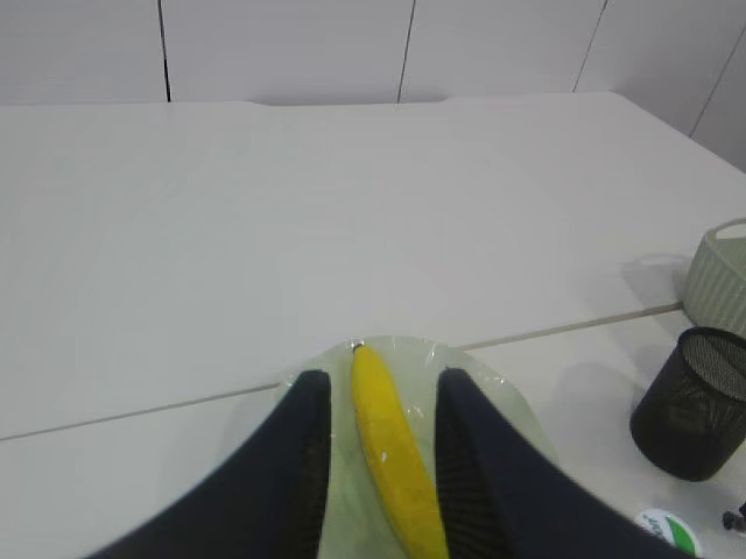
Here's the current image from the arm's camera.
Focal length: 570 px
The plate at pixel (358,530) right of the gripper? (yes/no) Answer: No
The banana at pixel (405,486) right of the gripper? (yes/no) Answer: Yes
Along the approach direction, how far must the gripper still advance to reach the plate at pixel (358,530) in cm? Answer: 22.3 centimetres
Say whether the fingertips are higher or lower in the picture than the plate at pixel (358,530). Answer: Higher
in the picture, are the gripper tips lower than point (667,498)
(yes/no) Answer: No
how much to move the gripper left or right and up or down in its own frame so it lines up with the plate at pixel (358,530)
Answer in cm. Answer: Left by 1.6 centimetres, then down by 26.4 centimetres
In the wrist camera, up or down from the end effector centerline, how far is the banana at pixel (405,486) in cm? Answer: Down by 22.6 centimetres
